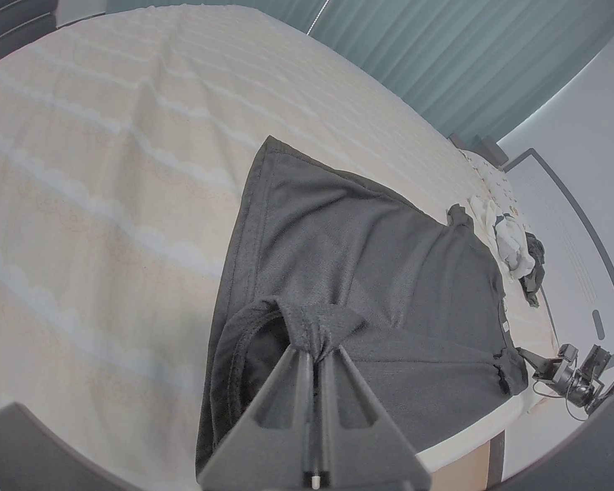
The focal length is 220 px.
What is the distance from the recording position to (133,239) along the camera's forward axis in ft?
0.410

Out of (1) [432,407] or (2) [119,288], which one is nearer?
(2) [119,288]

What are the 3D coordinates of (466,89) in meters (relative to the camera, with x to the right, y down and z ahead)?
(1.147, -1.113, 1.090)

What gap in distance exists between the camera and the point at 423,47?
943mm

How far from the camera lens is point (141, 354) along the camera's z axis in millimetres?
100

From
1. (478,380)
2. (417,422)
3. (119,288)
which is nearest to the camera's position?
(119,288)

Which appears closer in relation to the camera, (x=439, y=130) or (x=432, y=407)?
(x=432, y=407)

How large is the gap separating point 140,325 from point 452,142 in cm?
205.7

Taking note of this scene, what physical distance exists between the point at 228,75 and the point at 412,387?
0.470 meters

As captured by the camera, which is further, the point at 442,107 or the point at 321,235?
the point at 442,107

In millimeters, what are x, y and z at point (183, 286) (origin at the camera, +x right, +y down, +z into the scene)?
(-83, 28, 133)

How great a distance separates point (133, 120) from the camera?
15.5 centimetres

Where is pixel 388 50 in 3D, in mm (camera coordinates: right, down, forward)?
(514, -1245, 1012)

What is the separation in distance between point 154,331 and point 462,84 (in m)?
1.937

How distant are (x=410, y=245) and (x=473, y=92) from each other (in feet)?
5.731

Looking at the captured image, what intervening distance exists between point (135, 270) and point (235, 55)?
43.9cm

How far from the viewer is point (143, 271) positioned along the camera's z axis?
0.400 feet

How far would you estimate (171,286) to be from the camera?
0.129m

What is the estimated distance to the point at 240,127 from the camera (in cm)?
23.0

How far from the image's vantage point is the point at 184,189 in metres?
0.163

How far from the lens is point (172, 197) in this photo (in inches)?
6.10

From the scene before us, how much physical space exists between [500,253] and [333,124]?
645 mm

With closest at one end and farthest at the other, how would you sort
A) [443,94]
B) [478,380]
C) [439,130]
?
[478,380] → [443,94] → [439,130]
